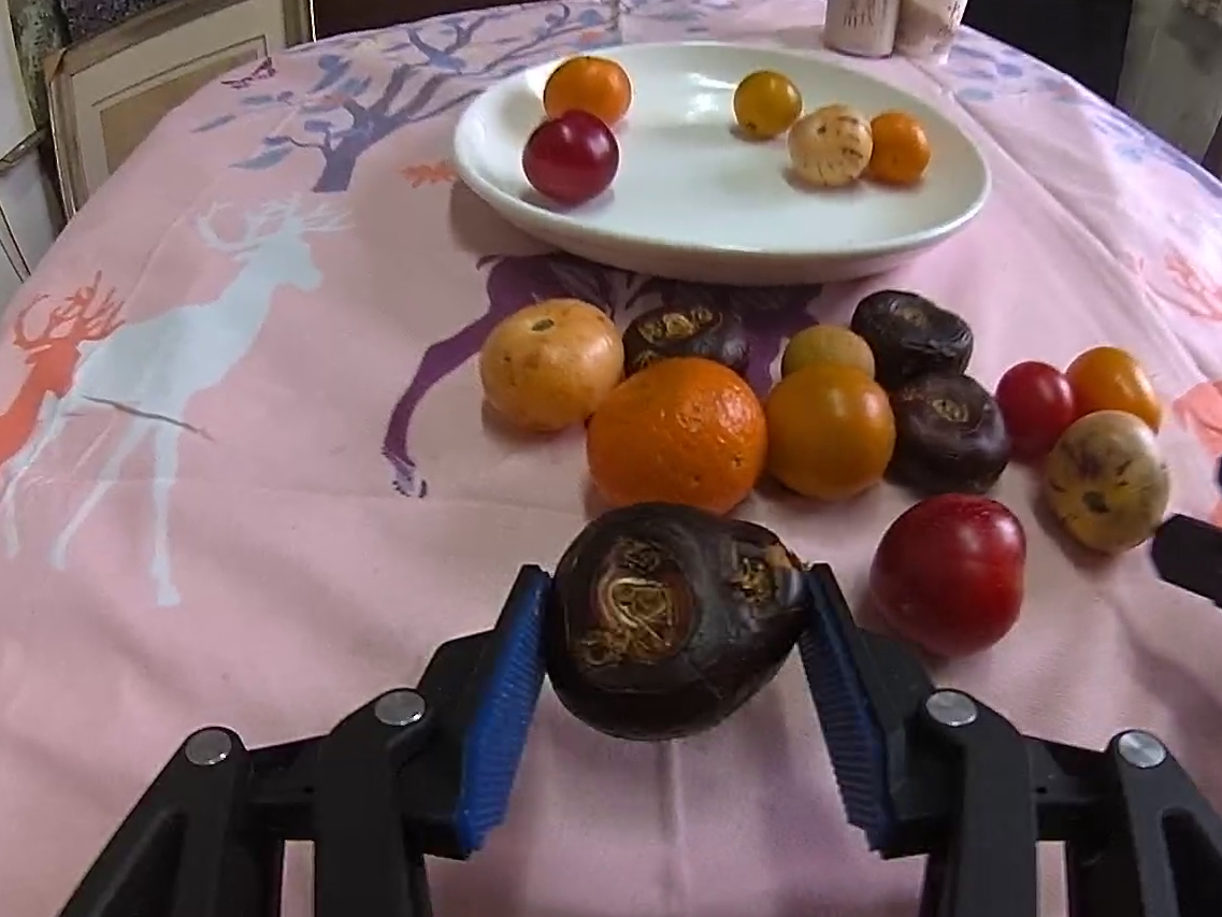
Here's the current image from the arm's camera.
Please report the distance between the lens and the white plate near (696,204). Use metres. 0.285m.
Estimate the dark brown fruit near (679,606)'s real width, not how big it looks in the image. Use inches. 1.6in.
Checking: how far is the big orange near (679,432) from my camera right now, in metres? 0.155m.
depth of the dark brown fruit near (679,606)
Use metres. 0.104m.
